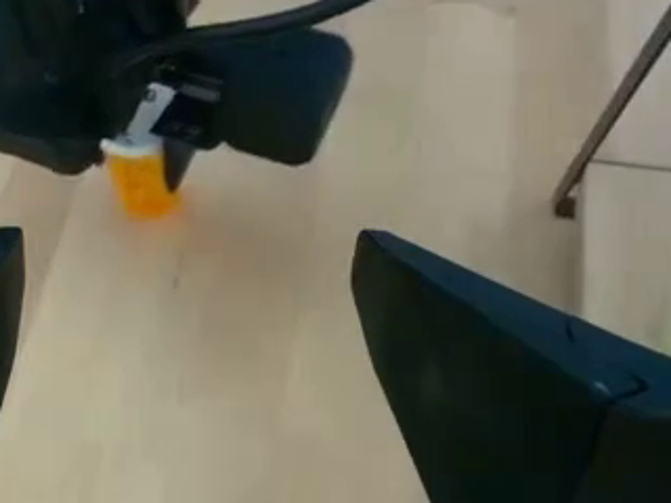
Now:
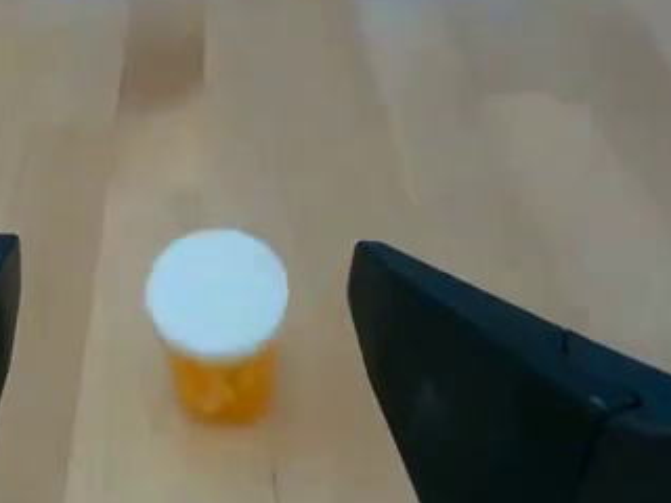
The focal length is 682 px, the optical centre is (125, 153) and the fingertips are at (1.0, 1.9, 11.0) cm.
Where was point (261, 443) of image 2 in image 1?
[171, 237]
